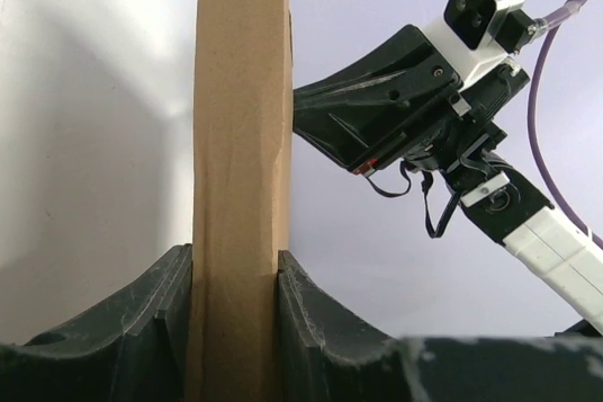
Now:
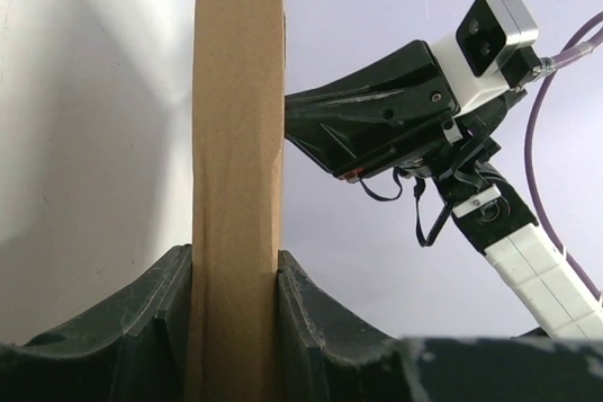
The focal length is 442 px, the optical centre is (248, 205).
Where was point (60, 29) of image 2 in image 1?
[50, 56]
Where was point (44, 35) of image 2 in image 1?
[34, 61]
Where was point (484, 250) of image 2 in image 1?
[502, 241]
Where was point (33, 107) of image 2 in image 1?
[28, 126]
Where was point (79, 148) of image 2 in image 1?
[78, 164]
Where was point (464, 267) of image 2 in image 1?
[499, 266]
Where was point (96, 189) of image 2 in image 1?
[99, 204]
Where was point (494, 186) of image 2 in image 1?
[502, 173]
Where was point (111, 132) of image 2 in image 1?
[111, 150]
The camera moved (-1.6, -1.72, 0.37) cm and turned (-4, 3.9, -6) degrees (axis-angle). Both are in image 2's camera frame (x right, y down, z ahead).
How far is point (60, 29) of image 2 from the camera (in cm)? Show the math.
In image 1: (50, 56)
Lens distortion: small
Without the rotation = (50, 56) rotated by (4, -3.9, 6) degrees = (26, -8)
Parallax in y = -8 - 29 = -37 px
Pixels from centre = -8 - 205 = -213 px
Depth = (focal length * move down - pixels from centre * move ahead) / parallax = (442 * (-1.72) - (-213) * 0.37) / (-37) = (-760.24 - (-78.81)) / (-37) = -681.43 / (-37) = 18.4 cm
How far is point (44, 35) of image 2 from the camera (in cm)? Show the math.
In image 1: (34, 61)
Lens distortion: small
Without the rotation = (34, 61) rotated by (4, -3.9, 6) degrees = (8, -5)
Parallax in y = -5 - 35 = -40 px
Pixels from centre = -5 - 205 = -210 px
Depth = (focal length * move down - pixels from centre * move ahead) / parallax = (442 * (-1.72) - (-210) * 0.37) / (-40) = (-760.24 - (-77.7)) / (-40) = -682.54 / (-40) = 17.1 cm
